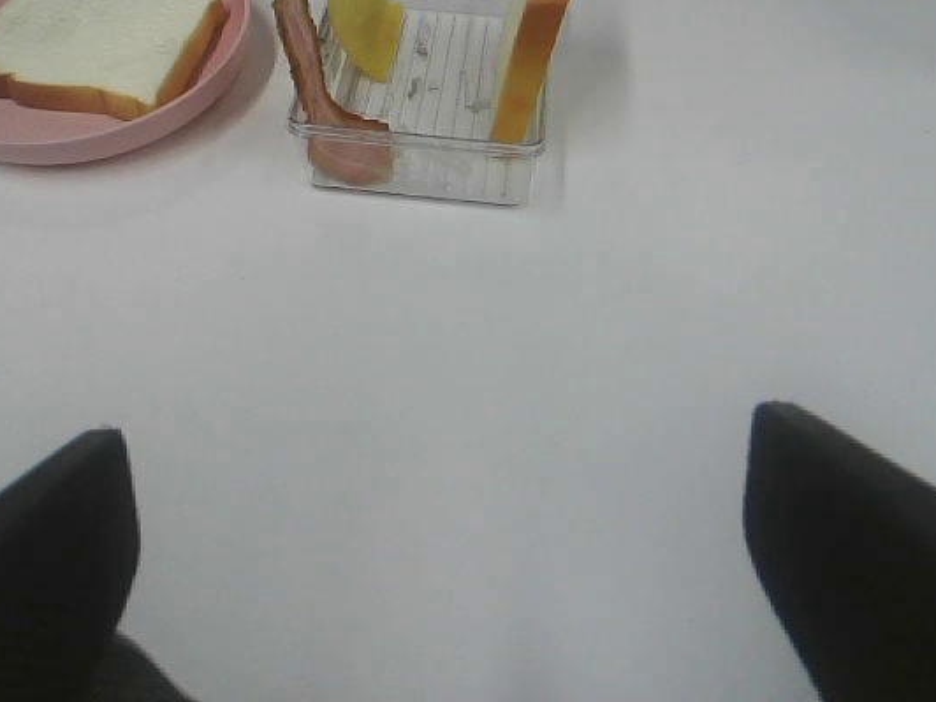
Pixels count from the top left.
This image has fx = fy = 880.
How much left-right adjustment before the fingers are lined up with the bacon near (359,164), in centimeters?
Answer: Approximately 2.9 cm to the left.
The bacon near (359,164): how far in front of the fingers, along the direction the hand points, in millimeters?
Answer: Approx. 350 mm.
